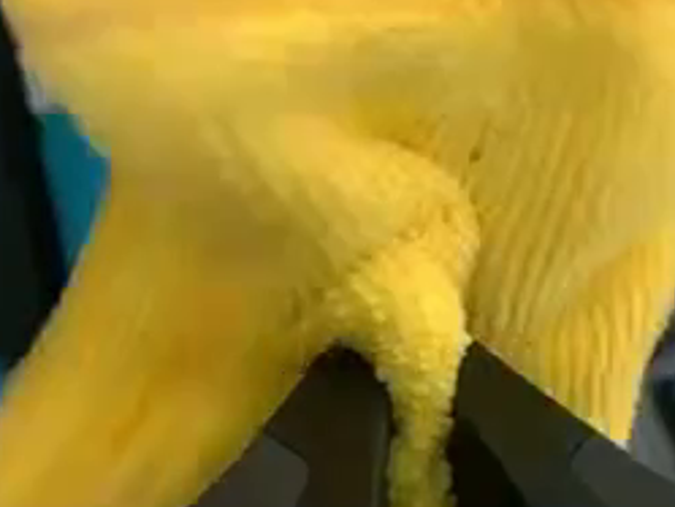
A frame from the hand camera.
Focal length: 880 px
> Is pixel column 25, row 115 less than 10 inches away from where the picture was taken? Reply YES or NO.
YES.
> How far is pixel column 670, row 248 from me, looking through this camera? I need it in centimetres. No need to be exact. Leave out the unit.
12
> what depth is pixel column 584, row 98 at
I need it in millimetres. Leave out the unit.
107
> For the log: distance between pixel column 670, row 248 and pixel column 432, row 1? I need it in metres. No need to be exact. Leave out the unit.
0.05
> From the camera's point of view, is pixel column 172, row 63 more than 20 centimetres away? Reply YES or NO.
NO.
